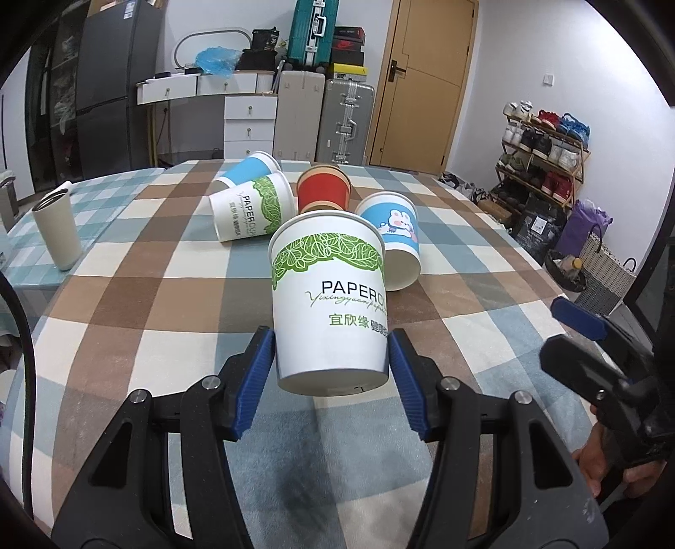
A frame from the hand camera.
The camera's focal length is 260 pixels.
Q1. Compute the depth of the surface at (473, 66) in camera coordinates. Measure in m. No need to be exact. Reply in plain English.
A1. Seen from the camera, the surface at (473, 66) lies at a depth of 2.3 metres.

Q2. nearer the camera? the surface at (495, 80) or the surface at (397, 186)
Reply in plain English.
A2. Of the surface at (495, 80) and the surface at (397, 186), the camera is closer to the surface at (397, 186).

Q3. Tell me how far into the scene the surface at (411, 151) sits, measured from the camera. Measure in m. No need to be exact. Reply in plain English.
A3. The picture puts the surface at (411, 151) at a depth of 2.9 metres.

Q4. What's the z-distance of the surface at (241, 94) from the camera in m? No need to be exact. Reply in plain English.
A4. The distance from the camera to the surface at (241, 94) comes out to 1.4 metres.

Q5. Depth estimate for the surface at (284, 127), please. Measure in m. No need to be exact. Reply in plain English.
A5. Seen from the camera, the surface at (284, 127) lies at a depth of 1.7 metres.

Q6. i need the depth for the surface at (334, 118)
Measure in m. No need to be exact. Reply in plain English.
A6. Along the camera's viewing axis, the surface at (334, 118) is 1.7 metres out.

